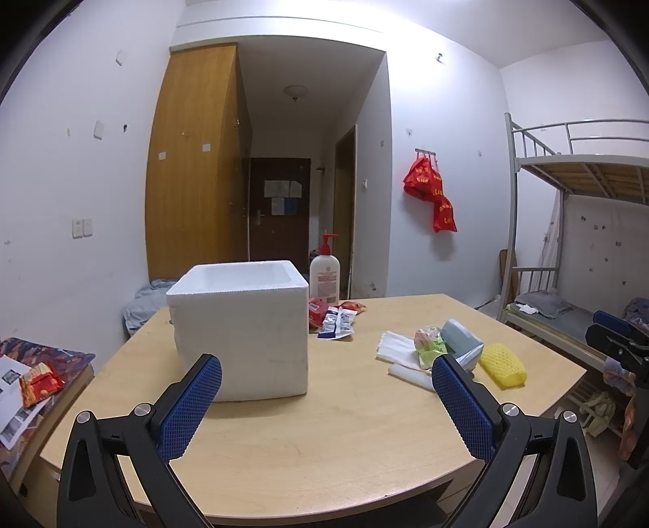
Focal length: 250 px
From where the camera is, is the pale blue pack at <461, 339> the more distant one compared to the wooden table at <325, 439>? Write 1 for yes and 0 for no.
1
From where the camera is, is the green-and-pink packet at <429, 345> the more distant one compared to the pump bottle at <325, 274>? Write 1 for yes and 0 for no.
0
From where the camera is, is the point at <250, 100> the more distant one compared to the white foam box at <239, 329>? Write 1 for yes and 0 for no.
1
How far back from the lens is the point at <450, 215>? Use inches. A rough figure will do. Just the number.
70
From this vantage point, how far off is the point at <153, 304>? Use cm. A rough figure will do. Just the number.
128
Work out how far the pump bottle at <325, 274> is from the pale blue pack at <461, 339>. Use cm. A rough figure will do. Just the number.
37
